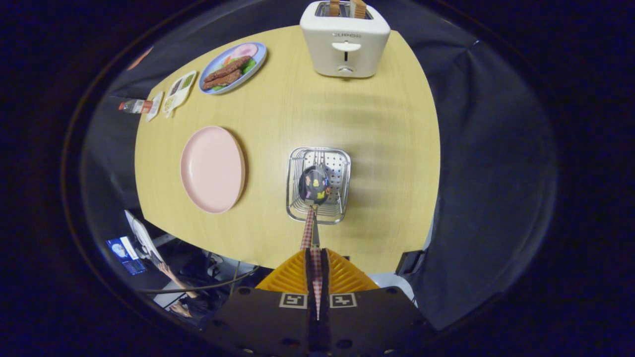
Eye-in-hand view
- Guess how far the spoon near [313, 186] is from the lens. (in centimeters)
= 17.8
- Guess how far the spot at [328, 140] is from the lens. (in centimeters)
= 28.4
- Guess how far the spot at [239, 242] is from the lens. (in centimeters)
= 33.6
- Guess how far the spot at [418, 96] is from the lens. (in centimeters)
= 25.0
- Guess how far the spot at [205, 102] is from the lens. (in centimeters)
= 28.4
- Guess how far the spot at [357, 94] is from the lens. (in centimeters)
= 26.4
